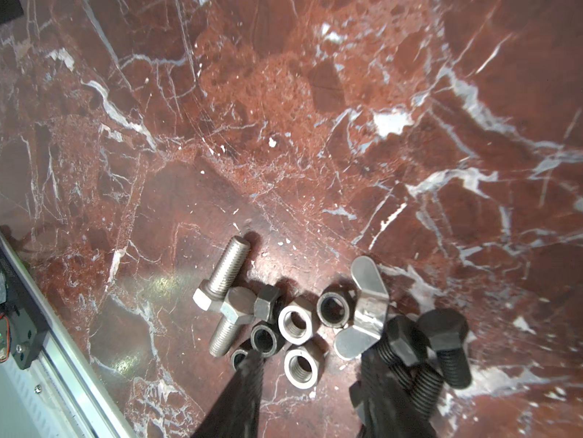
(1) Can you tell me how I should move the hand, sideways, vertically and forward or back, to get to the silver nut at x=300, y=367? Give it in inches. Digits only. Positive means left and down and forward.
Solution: [+0.3, +2.7, +1.7]
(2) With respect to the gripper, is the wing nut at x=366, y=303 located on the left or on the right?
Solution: right
